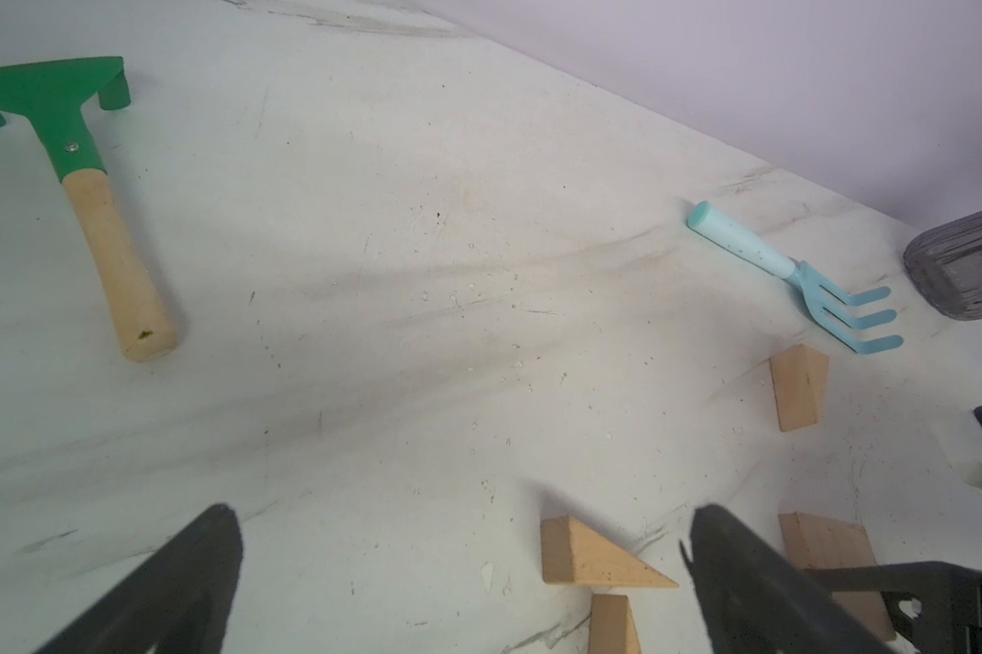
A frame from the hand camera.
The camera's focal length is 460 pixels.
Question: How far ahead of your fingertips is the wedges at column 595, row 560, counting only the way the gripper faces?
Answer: approx. 7.3 cm

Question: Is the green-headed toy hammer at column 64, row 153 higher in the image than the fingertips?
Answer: yes

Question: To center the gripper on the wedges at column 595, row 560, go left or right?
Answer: right

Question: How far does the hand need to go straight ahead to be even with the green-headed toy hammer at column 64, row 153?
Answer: approx. 15.2 cm

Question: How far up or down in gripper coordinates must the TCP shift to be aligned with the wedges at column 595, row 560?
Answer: 12.2 cm down

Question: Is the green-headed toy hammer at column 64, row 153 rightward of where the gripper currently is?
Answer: no

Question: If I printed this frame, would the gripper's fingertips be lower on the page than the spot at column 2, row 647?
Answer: no

